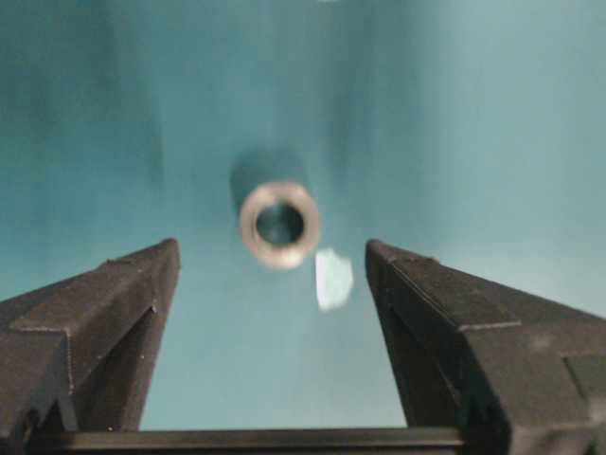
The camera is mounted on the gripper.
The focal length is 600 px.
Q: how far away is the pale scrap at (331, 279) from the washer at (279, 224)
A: 26 millimetres
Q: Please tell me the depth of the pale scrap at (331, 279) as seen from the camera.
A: 195 millimetres
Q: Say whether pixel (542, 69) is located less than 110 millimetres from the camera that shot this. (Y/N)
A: N
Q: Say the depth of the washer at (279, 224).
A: 185 millimetres
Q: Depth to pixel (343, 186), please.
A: 192 millimetres
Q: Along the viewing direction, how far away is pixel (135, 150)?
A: 189 millimetres
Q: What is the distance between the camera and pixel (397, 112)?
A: 190 millimetres
